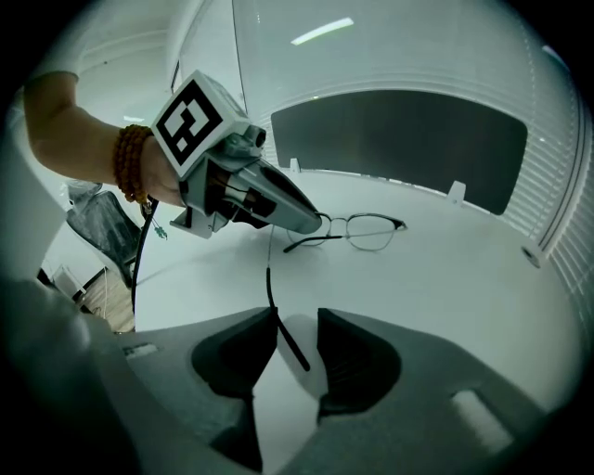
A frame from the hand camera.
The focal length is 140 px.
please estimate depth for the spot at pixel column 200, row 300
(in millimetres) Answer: 146 mm
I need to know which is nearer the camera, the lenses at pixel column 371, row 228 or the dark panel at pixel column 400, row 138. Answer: the lenses
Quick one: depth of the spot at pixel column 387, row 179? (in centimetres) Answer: 35.0 cm
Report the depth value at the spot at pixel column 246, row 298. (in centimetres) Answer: 14.5 cm
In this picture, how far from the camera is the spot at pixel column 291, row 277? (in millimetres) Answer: 161 mm
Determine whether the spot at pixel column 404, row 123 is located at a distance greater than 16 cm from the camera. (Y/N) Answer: Y
